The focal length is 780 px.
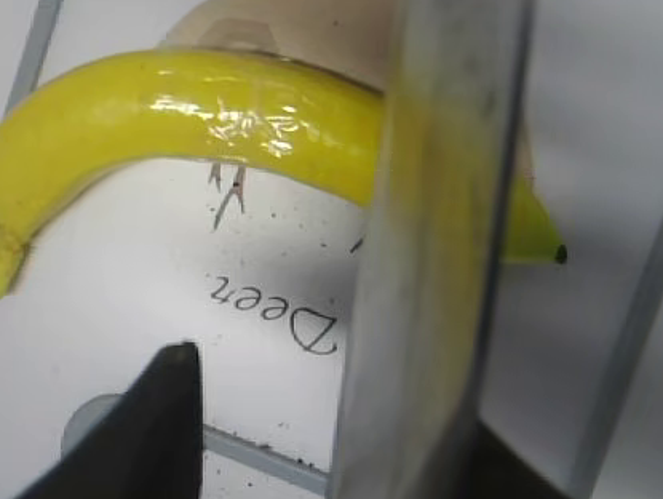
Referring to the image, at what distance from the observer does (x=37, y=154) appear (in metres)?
0.234

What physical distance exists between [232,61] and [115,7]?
5.7 cm

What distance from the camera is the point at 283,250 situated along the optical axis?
26.2 centimetres

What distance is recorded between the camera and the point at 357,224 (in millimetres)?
261

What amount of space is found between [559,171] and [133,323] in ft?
0.490

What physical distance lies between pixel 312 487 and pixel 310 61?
0.464ft

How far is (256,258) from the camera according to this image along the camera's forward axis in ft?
0.862

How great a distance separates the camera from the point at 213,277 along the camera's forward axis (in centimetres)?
26.4

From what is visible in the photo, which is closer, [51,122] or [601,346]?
[51,122]

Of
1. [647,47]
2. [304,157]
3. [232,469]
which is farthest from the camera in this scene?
[232,469]

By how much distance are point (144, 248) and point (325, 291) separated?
6.3cm

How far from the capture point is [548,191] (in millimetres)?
258

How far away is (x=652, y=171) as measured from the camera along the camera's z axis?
0.256 metres

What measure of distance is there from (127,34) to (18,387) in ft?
0.418

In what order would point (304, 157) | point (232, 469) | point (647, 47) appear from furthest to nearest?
point (232, 469), point (647, 47), point (304, 157)

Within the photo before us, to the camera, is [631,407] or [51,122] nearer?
[51,122]

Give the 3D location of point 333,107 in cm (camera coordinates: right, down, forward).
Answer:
(0.1, -4.1, 22.6)

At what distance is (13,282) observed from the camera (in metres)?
0.267

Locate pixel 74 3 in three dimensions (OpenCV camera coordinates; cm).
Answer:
(-8.7, -8.3, 25.6)

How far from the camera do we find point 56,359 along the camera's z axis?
0.269 metres

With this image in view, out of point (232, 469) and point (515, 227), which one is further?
point (232, 469)

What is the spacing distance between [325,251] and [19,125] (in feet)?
0.344

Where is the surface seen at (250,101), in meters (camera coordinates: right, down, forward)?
(-0.024, -0.043, 0.225)
